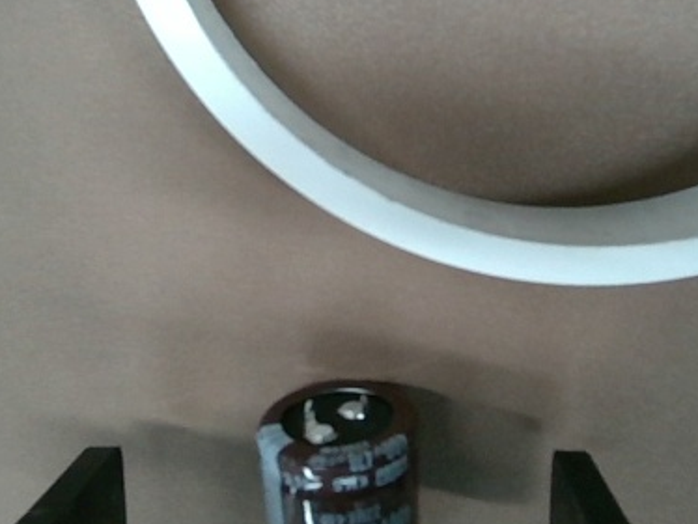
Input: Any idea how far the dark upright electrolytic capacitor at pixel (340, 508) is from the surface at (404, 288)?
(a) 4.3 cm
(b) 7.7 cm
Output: (a) 4.3 cm
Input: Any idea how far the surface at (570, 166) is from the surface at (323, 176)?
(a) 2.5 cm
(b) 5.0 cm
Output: (b) 5.0 cm
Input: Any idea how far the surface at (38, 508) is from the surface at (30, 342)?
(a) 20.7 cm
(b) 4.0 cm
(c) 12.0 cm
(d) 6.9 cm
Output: (b) 4.0 cm
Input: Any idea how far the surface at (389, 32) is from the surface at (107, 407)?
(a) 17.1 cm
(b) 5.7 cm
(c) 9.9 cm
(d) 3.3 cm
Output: (c) 9.9 cm
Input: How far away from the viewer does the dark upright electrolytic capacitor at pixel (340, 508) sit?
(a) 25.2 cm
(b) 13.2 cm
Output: (b) 13.2 cm
